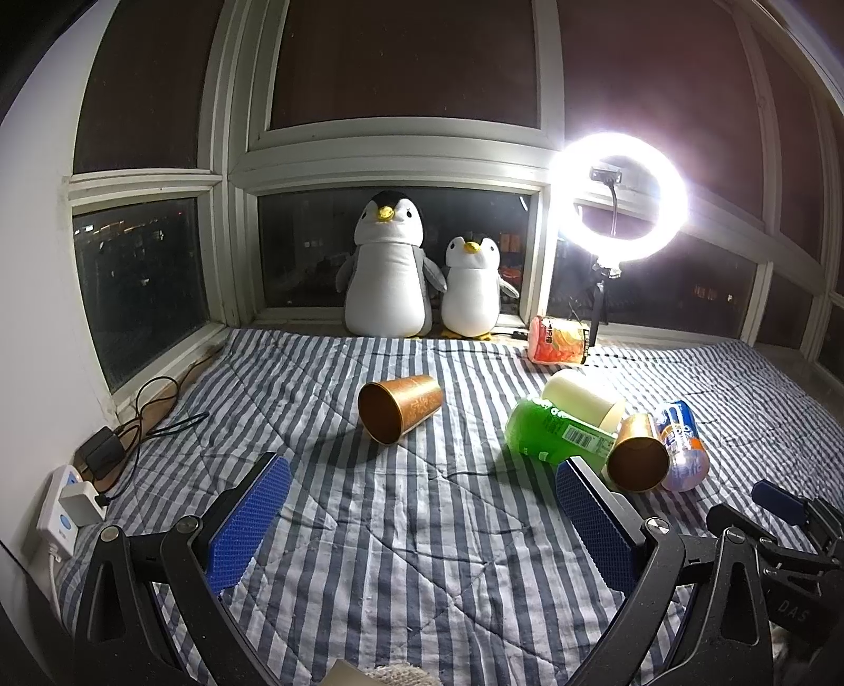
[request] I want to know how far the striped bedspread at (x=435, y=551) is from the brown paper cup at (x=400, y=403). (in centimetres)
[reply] 15.6
